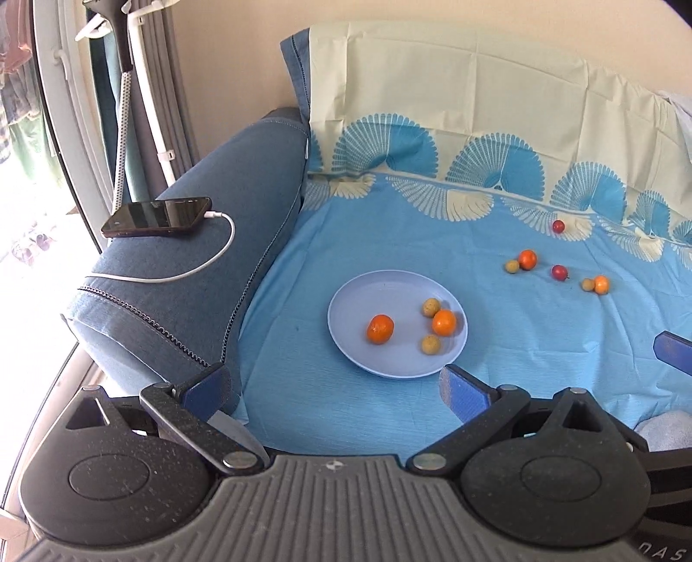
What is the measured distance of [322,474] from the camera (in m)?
0.057

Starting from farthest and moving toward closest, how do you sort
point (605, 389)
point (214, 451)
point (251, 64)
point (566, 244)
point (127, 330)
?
1. point (251, 64)
2. point (566, 244)
3. point (605, 389)
4. point (127, 330)
5. point (214, 451)

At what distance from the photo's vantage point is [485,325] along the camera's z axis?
450 mm

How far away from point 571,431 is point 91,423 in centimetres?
13.7

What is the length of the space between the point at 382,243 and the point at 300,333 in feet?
0.812

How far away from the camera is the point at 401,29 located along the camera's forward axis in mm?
549

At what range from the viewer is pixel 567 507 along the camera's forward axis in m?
0.038

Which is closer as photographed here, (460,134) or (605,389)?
(605,389)

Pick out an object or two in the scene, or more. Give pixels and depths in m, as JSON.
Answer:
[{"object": "cream cloth", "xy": [476, 108], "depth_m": 0.618}, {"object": "phone", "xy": [158, 216], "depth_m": 0.370}, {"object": "pale blue plate", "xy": [346, 303], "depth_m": 0.469}]

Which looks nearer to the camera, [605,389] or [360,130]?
[605,389]

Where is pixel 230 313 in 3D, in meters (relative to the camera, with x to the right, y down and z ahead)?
(-0.144, 0.031, 0.415)

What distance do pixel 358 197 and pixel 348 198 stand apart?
0.023m

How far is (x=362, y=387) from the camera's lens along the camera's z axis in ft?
1.266

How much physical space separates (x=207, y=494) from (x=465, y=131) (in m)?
0.801

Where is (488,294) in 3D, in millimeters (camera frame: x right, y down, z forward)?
(253, 7, 497)

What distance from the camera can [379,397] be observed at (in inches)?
14.78

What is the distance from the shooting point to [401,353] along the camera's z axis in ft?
1.362

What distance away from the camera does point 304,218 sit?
0.684m
